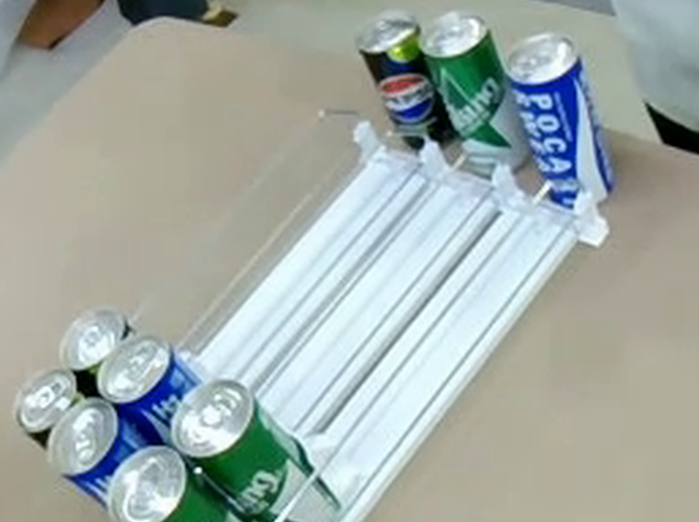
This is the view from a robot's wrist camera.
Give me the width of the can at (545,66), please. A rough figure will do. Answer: The breadth of the can at (545,66) is about 5 cm.
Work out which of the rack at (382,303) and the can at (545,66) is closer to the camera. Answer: Between the rack at (382,303) and the can at (545,66), the one more in the foreground is the can.
